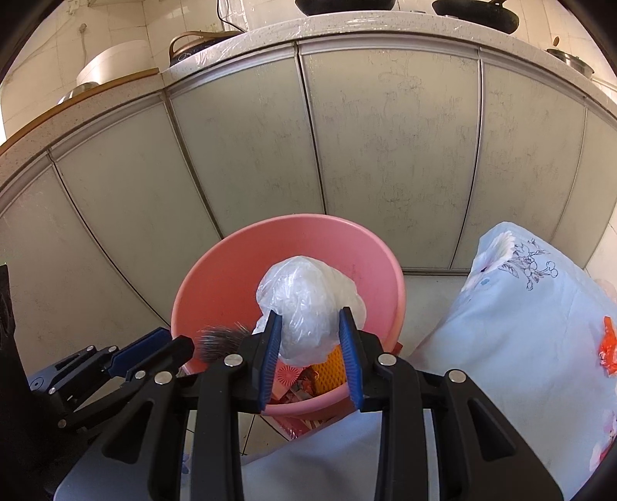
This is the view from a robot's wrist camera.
The image puts pixel (386, 144) at a depth of 473 mm.
Along the camera's viewing axis, the white bag @ (308, 308) is 105 mm out.
Along the camera's viewing axis, pixel (370, 446) is 105 mm out.
The distance of the white bag @ (308, 308) from pixel (370, 446) is about 100 mm.
Pixel (218, 227) has a depth from the camera of 766 mm.
Looking through the camera, pixel (323, 448) is about 109 mm away.
Pixel (110, 232) lies at roughly 375 mm from the camera.
The z-distance from the camera to pixel (423, 220) is 588 mm.
